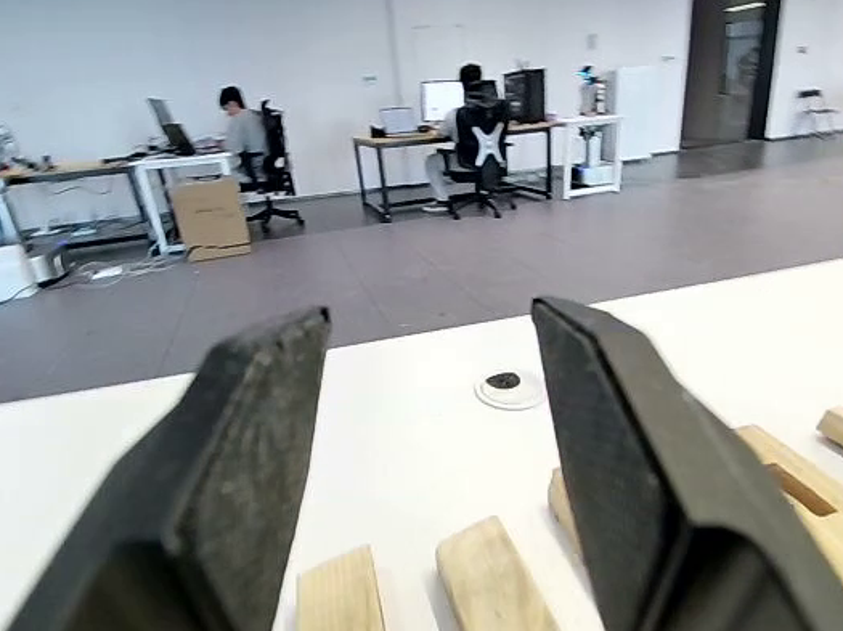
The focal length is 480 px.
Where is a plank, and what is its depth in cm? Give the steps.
Position in the image: (504, 620)
Edge pixels: (460, 623), (533, 583)
Span in the image = √((533 − 460)² + (623 − 583)²) = 83 px
True span ≈ 3.9 cm
Distance = focal length × true span ÷ span in the image = 480 × 3.9 ÷ 83 = 22.6 cm
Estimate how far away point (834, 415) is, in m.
0.314
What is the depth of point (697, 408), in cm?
6.2
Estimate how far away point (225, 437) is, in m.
0.060
